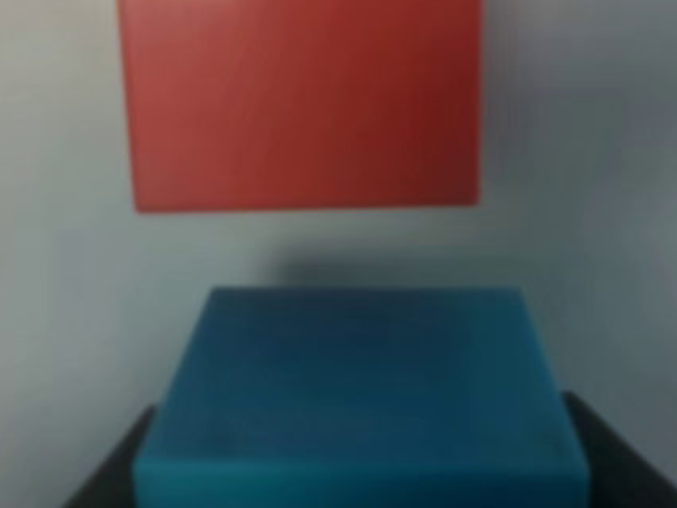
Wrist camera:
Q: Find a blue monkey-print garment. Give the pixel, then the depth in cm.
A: There isn't a blue monkey-print garment in this view.
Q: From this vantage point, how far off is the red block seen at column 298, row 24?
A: ~10.9 cm
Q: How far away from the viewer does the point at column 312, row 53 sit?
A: ~11.0 cm
